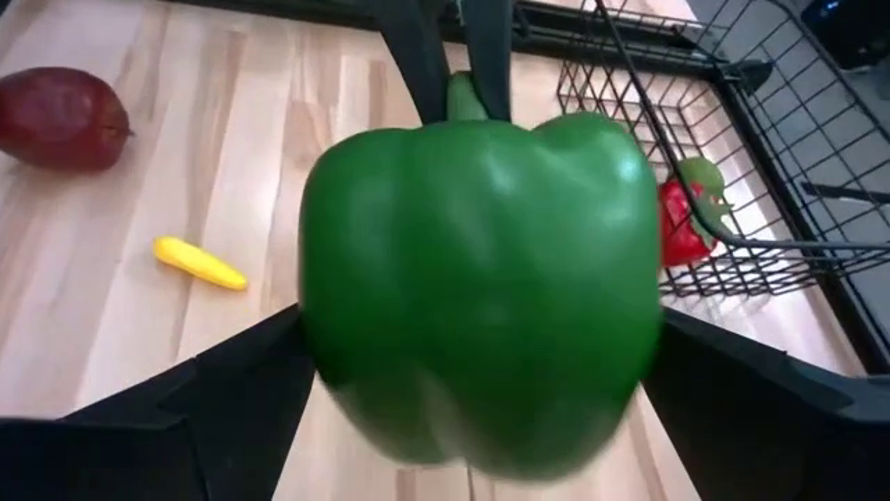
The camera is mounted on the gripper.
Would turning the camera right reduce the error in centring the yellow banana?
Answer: no
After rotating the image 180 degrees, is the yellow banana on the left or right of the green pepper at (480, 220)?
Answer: right
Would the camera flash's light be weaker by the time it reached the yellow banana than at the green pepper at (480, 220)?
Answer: yes
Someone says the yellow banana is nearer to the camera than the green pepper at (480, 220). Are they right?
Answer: no
